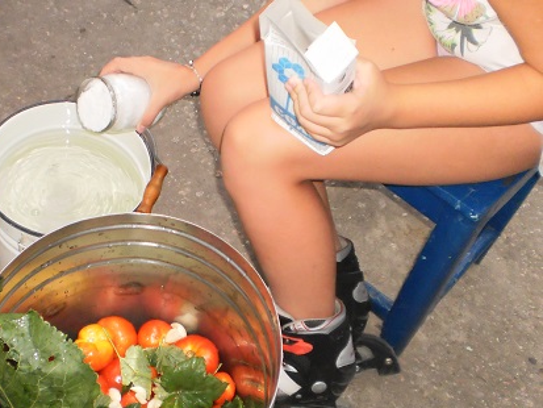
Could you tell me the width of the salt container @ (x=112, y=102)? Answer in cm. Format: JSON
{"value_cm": 7.6}
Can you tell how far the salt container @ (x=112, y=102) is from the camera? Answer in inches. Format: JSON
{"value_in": 67.9}
